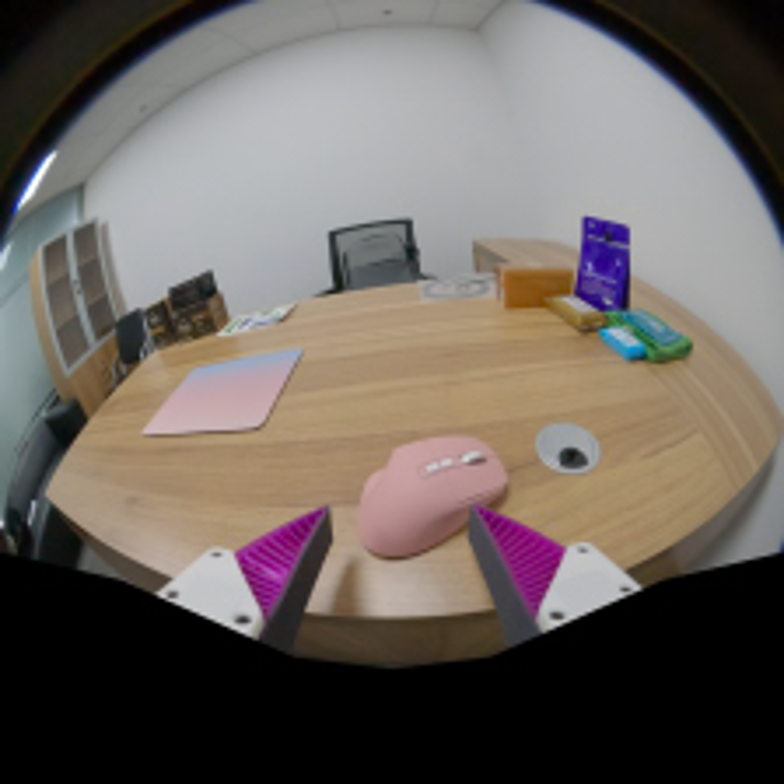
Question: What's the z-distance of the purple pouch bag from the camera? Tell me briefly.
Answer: About 17.2 inches from the camera.

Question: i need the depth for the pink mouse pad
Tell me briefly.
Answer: Maybe 16.3 inches.

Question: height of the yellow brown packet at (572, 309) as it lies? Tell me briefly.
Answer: It's 1.3 inches tall.

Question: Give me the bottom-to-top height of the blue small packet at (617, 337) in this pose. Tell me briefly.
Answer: It stands 0.8 inches high.

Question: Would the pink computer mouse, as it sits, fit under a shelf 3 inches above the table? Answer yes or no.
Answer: yes

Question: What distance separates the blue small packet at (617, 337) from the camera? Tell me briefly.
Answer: Approximately 14.3 inches.

